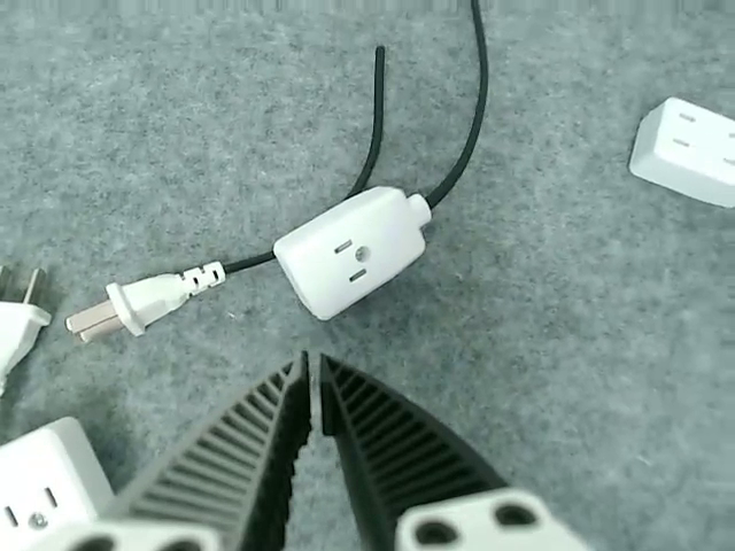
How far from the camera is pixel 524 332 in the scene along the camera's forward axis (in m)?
0.20

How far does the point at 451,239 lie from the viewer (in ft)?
0.68

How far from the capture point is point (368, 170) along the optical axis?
0.21 meters

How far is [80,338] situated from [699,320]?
238 millimetres

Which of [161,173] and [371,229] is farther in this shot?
[161,173]

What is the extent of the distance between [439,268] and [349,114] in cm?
7.5

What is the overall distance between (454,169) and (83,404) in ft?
0.54

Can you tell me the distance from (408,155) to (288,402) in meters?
0.14

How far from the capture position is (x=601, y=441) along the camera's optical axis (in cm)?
19.5

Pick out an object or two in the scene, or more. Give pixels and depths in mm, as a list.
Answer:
- three-hole socket [360, 251]: 184 mm
- black lead [477, 129]: 212 mm
- grey table [598, 378]: 201 mm
- loose plug [126, 308]: 170 mm

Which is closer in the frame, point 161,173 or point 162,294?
point 162,294

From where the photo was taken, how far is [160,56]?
21.6 centimetres

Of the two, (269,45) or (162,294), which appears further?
(269,45)

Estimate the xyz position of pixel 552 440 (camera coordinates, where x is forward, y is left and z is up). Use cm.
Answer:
(19.4, -7.0, -6.1)

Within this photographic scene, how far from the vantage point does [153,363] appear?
0.615 ft

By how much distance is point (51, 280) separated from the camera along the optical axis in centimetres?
19.1

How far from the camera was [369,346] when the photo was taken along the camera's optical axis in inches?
7.70

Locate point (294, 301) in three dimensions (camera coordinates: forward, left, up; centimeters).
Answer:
(19.7, 2.7, -1.0)
